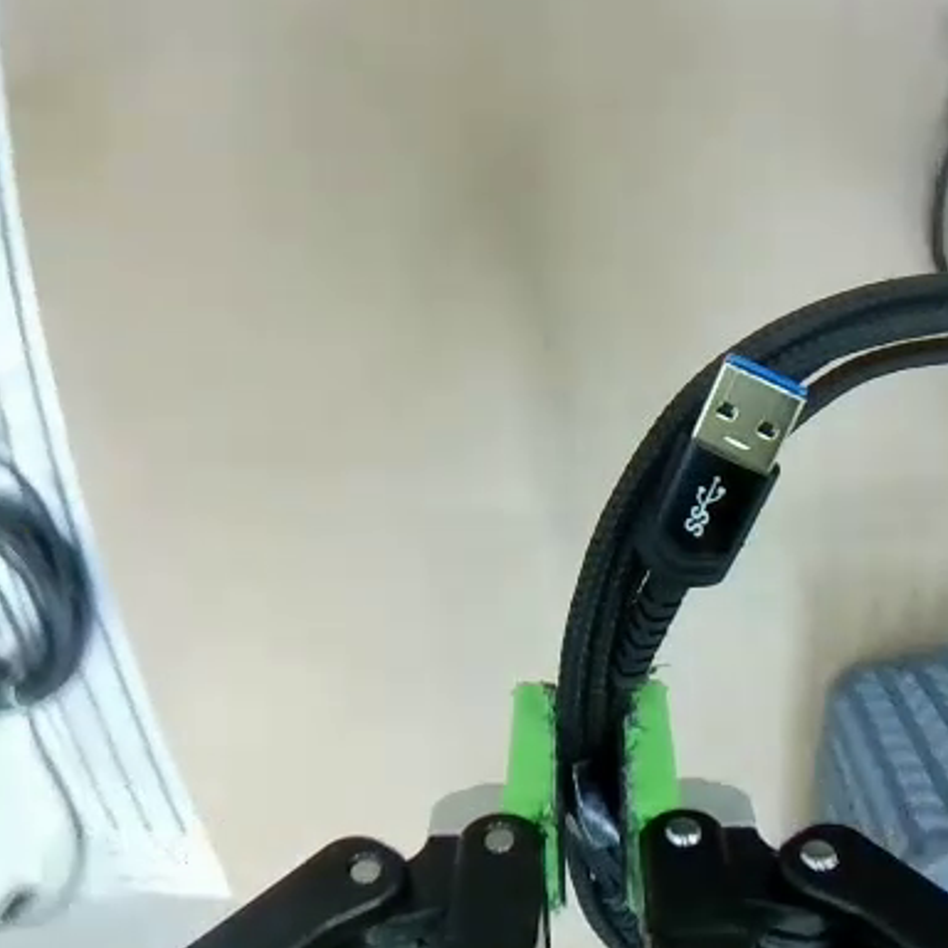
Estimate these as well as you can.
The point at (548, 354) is 0 cm above the table.
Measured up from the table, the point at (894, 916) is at 24 cm.
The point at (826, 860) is 23 cm above the table.
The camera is 30 cm above the table.
